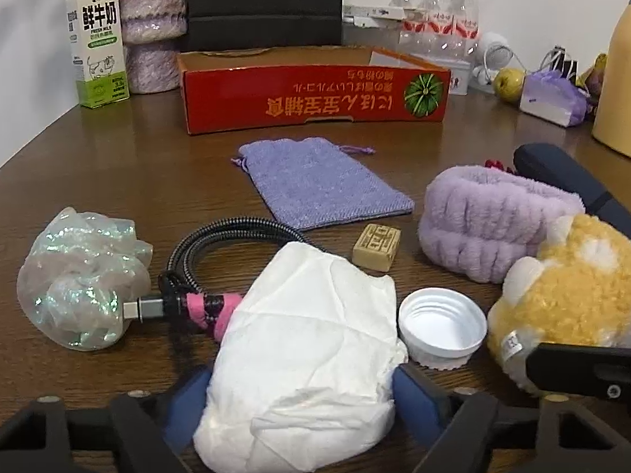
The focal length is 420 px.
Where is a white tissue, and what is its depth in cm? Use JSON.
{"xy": [298, 394], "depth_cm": 12.8}
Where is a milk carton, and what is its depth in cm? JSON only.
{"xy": [93, 5], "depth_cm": 48.7}
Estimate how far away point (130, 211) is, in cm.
28.5
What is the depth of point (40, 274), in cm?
14.7
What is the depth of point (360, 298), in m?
0.171
